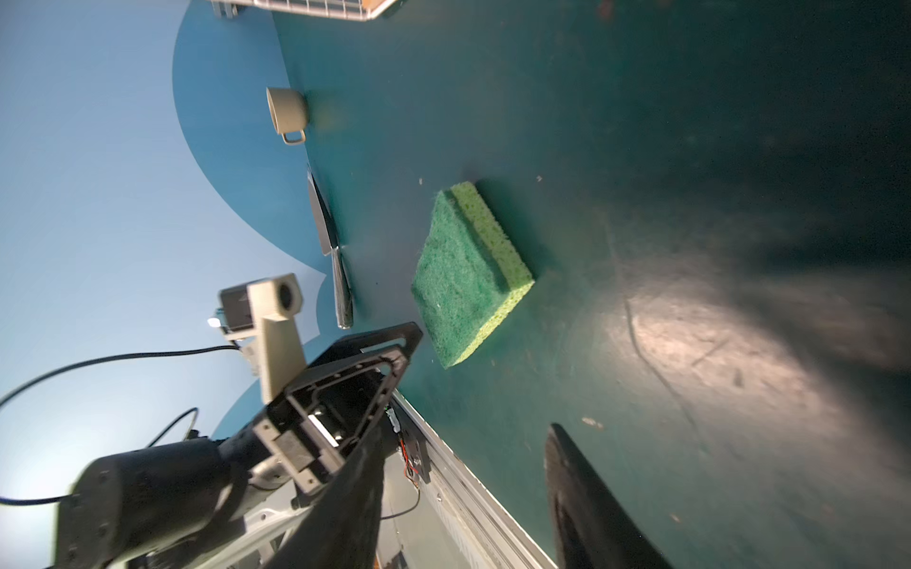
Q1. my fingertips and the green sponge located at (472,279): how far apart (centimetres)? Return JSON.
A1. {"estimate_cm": 9.9}

